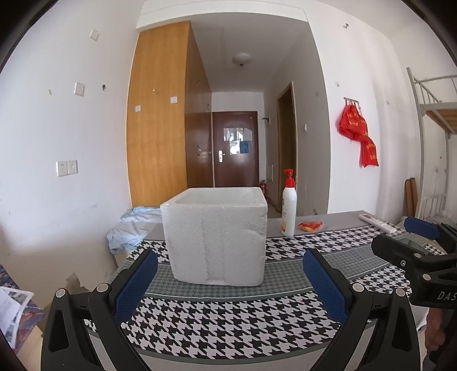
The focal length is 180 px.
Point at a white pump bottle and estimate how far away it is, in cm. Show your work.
Location: (288, 209)
Edge pixels: (287, 237), (290, 168)
Size in the image = sqrt((290 - 287)**2 + (237 - 168)**2) = 69 px
Real size ~ 20.2 cm
Distance from the camera = focal length * real size / size in the image = 180 * 20.2 / 69 = 52.7 cm
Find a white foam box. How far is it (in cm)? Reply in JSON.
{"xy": [216, 237], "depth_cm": 28.0}
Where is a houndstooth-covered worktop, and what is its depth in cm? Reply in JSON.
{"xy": [228, 322], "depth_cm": 21.8}
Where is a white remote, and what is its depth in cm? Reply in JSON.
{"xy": [377, 222], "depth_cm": 47.8}
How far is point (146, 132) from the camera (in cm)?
136.9
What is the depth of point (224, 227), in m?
0.275
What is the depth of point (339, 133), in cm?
127.3
